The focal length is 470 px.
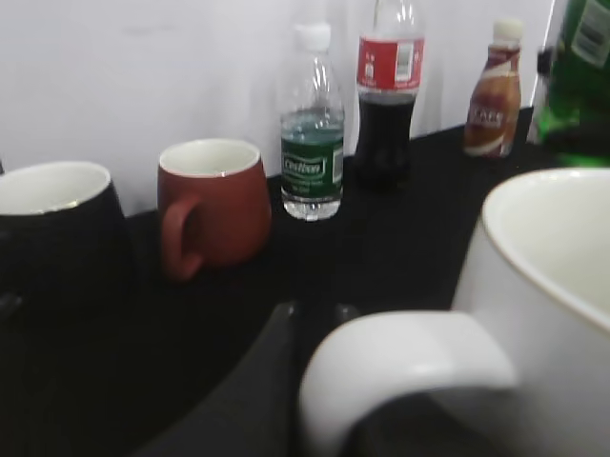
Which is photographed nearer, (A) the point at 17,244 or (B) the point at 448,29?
(A) the point at 17,244

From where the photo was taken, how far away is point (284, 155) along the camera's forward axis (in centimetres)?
43.0

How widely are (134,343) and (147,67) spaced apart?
25.1cm

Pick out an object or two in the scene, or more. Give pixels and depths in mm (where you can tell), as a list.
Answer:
- water bottle [312,143]
- small brown bottle [496,90]: 511 mm

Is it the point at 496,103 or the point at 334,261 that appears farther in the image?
the point at 496,103

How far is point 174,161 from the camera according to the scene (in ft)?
1.233

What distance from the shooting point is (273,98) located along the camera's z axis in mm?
510

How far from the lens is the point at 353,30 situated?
1.757 feet

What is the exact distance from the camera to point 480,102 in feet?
1.719

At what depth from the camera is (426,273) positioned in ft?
1.134

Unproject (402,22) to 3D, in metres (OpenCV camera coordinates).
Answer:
(0.088, -0.171, 0.424)

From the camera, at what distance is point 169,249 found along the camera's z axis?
31.0cm

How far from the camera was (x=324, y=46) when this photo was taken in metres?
0.399

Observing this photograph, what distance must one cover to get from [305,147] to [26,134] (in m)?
0.230

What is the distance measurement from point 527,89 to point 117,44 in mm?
599

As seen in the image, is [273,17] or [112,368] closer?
[112,368]

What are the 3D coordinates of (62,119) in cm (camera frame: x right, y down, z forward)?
(-20.5, -7.9, 40.0)

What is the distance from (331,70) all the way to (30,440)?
0.339m
